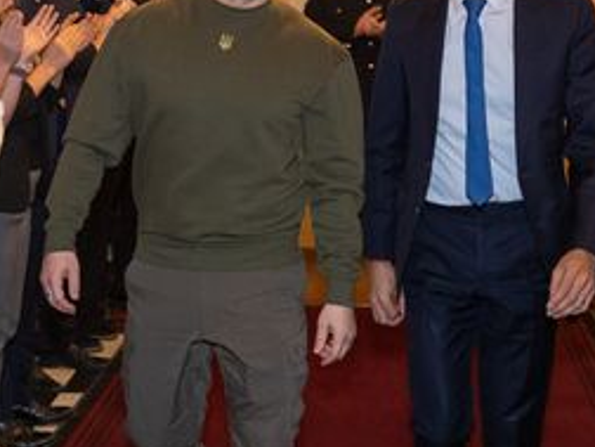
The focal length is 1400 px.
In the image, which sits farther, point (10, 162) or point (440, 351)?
point (10, 162)

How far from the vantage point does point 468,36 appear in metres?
3.26

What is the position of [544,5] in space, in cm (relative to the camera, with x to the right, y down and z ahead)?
(58, -51, 325)

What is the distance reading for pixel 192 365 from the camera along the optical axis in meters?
3.25

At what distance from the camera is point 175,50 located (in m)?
3.13

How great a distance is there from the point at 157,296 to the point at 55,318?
2.95 m

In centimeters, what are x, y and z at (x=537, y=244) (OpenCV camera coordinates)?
(56, 5, 325)

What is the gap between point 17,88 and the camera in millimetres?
4242

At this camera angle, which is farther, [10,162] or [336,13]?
[336,13]

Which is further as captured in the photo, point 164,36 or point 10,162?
point 10,162

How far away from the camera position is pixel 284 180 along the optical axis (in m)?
3.17

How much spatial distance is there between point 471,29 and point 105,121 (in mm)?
873

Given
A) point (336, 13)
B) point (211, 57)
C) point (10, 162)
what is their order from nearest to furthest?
1. point (211, 57)
2. point (10, 162)
3. point (336, 13)

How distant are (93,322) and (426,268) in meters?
3.31

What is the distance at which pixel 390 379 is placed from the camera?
573 centimetres

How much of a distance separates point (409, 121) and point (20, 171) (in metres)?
1.56

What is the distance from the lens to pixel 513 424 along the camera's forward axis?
10.8 ft

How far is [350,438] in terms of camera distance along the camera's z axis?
4.97 metres

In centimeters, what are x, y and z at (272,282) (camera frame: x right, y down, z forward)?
(-6, 13, 317)

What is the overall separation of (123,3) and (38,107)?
153 cm

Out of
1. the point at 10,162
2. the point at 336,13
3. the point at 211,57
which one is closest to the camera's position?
the point at 211,57

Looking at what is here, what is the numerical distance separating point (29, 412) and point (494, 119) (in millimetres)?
2508

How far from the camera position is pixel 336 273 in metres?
3.14
